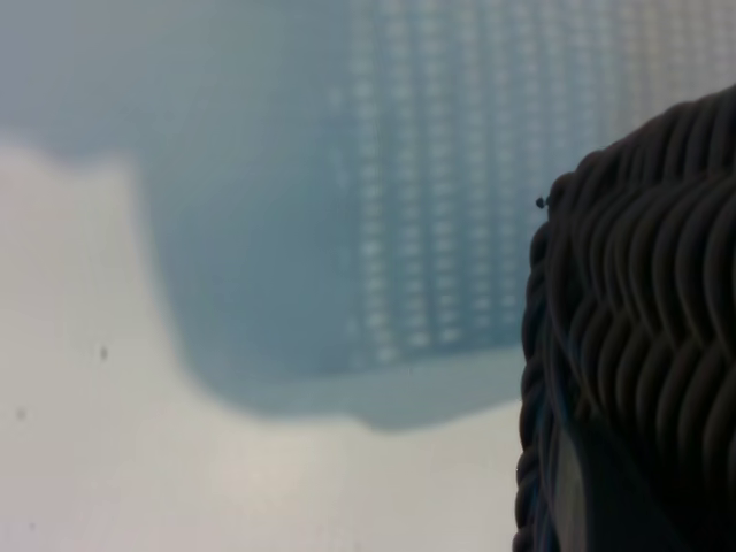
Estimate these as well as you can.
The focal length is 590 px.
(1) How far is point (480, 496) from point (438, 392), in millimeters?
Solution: 58
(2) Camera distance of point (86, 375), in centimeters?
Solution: 19.3
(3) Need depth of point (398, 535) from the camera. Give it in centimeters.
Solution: 25.5
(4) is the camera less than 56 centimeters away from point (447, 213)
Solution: yes
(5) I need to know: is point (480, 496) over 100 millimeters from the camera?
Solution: yes
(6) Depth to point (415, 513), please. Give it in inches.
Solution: 10.1
